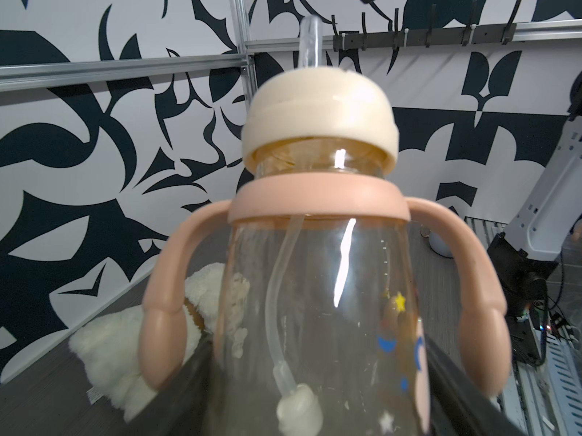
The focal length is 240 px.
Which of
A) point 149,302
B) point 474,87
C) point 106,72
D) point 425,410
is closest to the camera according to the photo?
point 425,410

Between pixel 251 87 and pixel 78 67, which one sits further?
pixel 251 87

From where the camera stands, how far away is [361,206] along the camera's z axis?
0.207 ft

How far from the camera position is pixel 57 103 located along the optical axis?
0.457 metres

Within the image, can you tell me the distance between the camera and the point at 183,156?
27.00 inches

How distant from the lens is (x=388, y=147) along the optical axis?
0.073 meters

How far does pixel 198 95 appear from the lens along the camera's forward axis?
27.07 inches

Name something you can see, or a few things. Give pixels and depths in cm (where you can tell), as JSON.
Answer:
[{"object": "cream nipple collar", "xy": [319, 113], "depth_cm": 6.6}, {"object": "peach-pink two-handled ring", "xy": [319, 200]}]

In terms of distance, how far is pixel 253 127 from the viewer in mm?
77

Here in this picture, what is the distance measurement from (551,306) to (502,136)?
1.259ft

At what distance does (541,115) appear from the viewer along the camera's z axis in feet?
1.678

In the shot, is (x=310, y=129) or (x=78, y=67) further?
(x=78, y=67)

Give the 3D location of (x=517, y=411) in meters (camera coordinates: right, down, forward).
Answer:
(0.322, 0.259, 0.325)

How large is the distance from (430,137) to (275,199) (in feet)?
2.400

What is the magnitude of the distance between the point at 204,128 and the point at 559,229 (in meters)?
0.795

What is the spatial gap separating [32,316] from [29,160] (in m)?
0.259

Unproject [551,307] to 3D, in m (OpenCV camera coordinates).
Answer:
(0.501, 0.163, 0.426)

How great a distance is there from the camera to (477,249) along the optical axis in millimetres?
75
